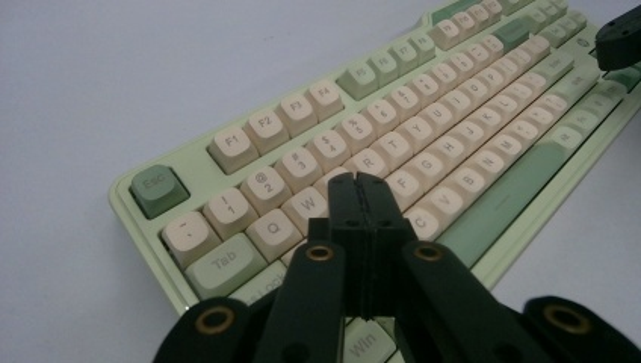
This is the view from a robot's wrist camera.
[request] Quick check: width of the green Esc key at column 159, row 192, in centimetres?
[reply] Around 2 centimetres across.
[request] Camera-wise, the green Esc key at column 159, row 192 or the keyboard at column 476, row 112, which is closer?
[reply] The green Esc key, by the look of it.
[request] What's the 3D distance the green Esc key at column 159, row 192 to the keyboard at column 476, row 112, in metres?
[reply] About 0.17 metres.
